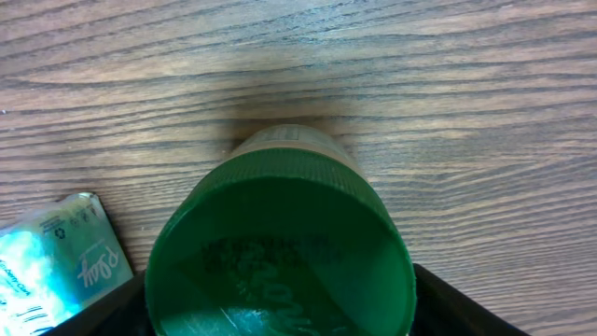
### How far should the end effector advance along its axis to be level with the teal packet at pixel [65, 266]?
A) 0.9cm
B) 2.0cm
B) 2.0cm

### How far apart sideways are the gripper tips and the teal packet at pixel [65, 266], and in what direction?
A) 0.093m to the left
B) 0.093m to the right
A) 0.093m to the left

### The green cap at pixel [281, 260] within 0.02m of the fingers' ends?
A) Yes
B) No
B) No

